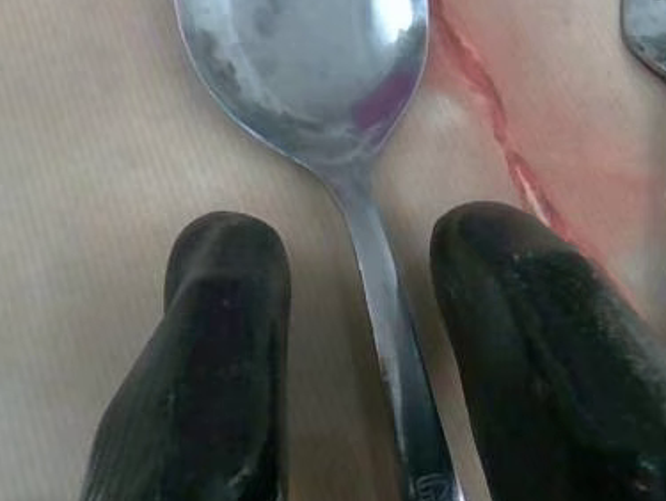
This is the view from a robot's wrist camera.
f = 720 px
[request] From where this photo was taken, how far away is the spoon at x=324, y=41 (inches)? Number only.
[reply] 4.8
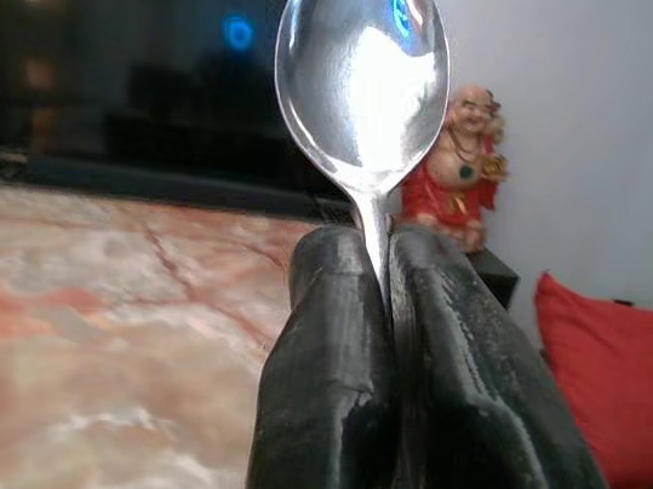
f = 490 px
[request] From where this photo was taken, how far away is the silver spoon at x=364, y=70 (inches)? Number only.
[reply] 4.5
